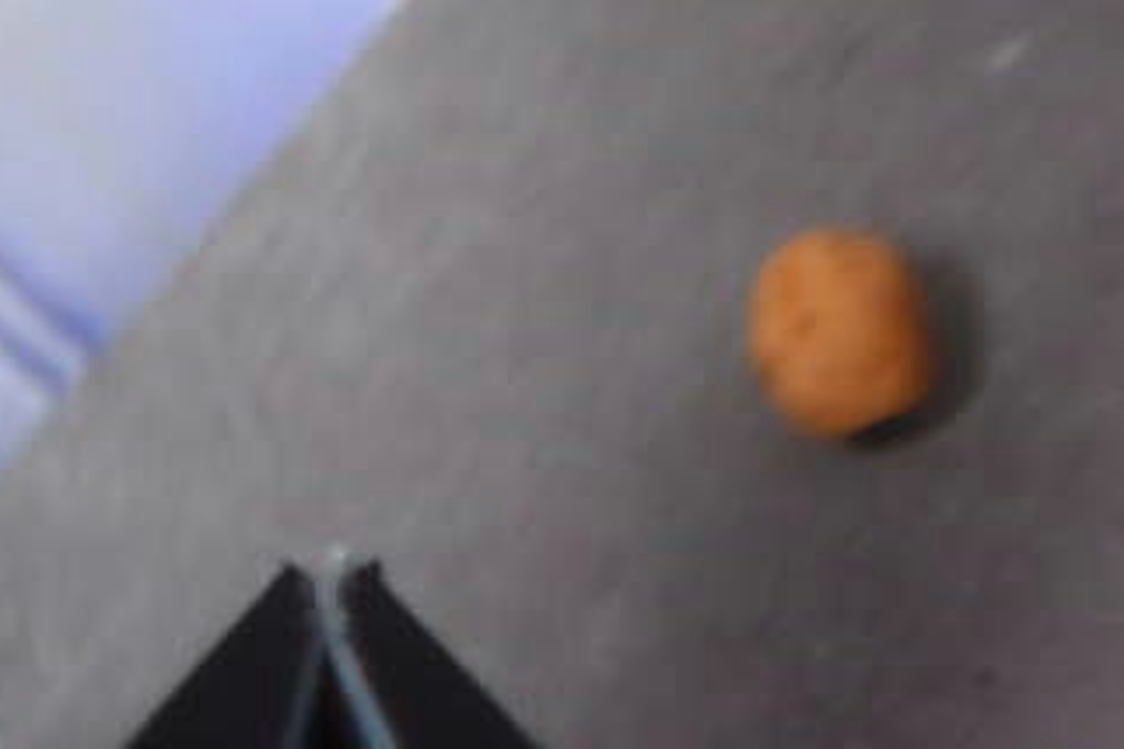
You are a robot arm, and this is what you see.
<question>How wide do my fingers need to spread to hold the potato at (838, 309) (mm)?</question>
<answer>64</answer>
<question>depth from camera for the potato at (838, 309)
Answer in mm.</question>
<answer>566</answer>
